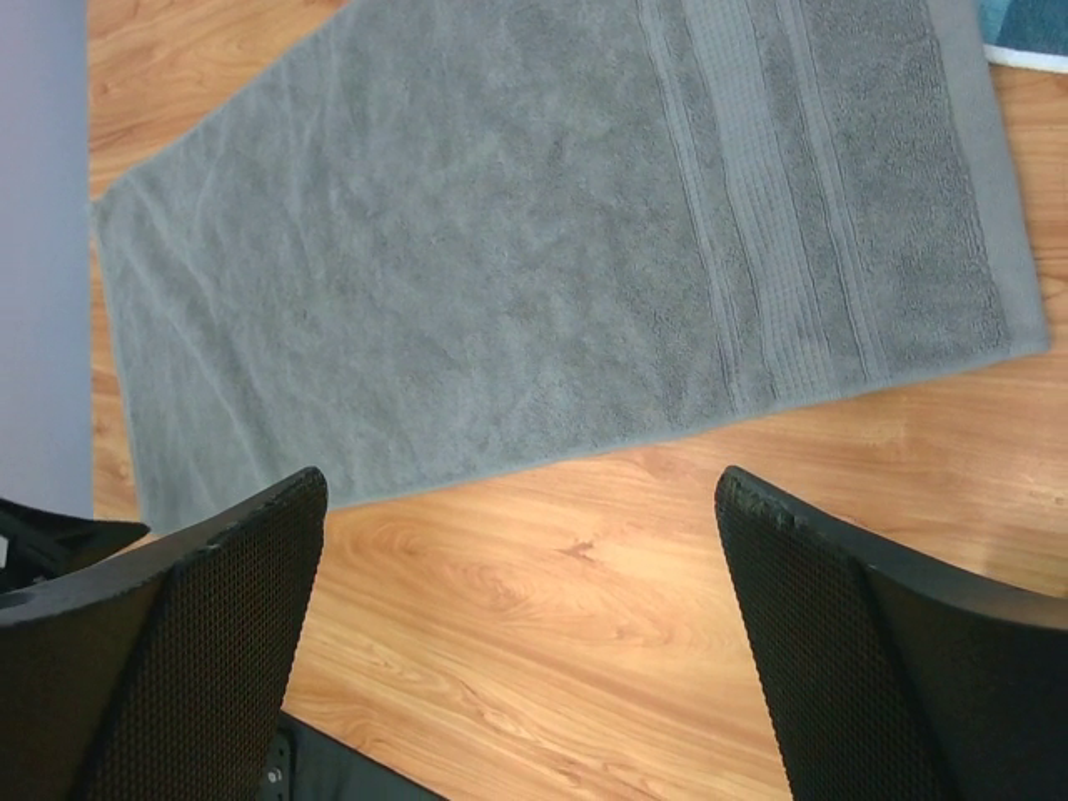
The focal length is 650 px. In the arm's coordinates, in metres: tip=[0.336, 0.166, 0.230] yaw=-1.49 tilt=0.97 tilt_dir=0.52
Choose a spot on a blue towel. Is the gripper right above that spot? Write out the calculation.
Blue towel: at (1025, 32)
Spot straight below the gripper: (747, 427)
Offset right in the image ≈ 0.112 m
Offset up in the image ≈ 0.165 m
Image right, in the arm's axes = (cos(yaw), sin(yaw)) = (cos(-1.49), sin(-1.49)) = (0.081, -0.997)
Image up, in the arm's axes = (-sin(yaw), cos(yaw)) = (0.997, 0.081)
Move = offset right × image right + offset up × image up = 0.112 × (0.081, -0.997) + 0.165 × (0.997, 0.081) = (0.174, -0.098) m
Target = tip + move = (0.336, 0.166) + (0.174, -0.098) = (0.510, 0.068) m
Length of the move = √(0.174² + (-0.098)²) = 0.200 m
Lined up (within 0.02 m)? 0.200 ≥ 0.02, so no
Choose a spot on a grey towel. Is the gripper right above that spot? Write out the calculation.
Grey towel: at (484, 237)
Spot straight below the gripper: (747, 427)
Offset right in the image ≈ -0.161 m
Offset up in the image ≈ 0.115 m
Image right, in the arm's axes = (cos(yaw), sin(yaw)) = (cos(-1.49), sin(-1.49)) = (0.081, -0.997)
Image up, in the arm's axes = (-sin(yaw), cos(yaw)) = (0.997, 0.081)
Move = offset right × image right + offset up × image up = -0.161 × (0.081, -0.997) + 0.115 × (0.997, 0.081) = (0.102, 0.170) m
Target = tip + move = (0.336, 0.166) + (0.102, 0.170) = (0.438, 0.336) m
Length of the move = √(0.102² + 0.170²) = 0.198 m
Lined up (within 0.02 m)? 0.198 ≥ 0.02, so no
